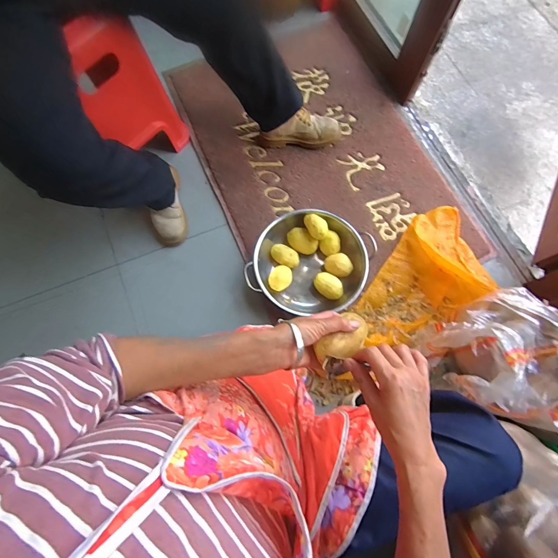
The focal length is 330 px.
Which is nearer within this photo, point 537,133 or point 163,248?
point 163,248

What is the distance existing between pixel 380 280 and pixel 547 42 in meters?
1.420

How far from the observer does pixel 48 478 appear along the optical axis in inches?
7.45

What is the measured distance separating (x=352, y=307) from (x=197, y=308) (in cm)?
48.1

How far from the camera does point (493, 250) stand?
1003mm

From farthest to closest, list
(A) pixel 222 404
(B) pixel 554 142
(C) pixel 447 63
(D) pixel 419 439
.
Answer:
1. (C) pixel 447 63
2. (B) pixel 554 142
3. (A) pixel 222 404
4. (D) pixel 419 439

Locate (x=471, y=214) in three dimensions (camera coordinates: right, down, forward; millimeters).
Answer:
(613, -206, 1036)

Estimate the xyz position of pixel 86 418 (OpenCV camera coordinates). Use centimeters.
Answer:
(-16.3, 11.8, 27.6)

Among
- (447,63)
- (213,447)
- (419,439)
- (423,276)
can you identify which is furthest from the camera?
(447,63)

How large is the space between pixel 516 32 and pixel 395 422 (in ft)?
6.158

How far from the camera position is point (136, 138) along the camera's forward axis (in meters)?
0.905

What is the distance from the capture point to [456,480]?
0.449 m

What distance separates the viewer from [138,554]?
0.177 meters

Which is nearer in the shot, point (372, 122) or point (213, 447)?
point (213, 447)

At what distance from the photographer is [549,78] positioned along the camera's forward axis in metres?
1.369

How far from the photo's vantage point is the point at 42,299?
981mm

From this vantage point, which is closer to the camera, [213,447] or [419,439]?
[213,447]

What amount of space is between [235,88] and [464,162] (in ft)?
2.567

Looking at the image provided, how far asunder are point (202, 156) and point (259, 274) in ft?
1.532

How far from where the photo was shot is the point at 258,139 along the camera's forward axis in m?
1.084

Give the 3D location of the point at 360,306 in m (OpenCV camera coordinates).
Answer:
(0.235, 0.080, 0.938)

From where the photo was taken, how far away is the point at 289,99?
950 mm

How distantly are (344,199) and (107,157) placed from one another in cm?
67.7
